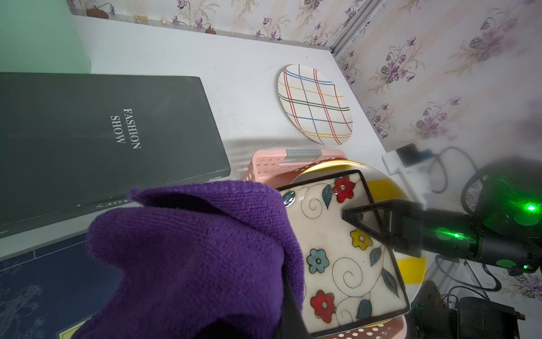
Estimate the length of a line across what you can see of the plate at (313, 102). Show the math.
Actual size ≈ 25.6 cm
Opposite edges: (285, 68), (344, 142)
Size in pixels = √((344 − 285)² + (142 − 68)²) = 95 px
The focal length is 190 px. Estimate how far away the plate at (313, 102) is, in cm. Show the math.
Depth = focal length × actual size / size in pixels = 190 × 25.6 / 95 = 51.2 cm
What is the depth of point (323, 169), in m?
0.356
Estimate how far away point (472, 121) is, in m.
0.526
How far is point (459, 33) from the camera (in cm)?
50.9
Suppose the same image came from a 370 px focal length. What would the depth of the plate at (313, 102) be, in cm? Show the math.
Depth = focal length × actual size / size in pixels = 370 × 25.6 / 95 = 99.7 cm
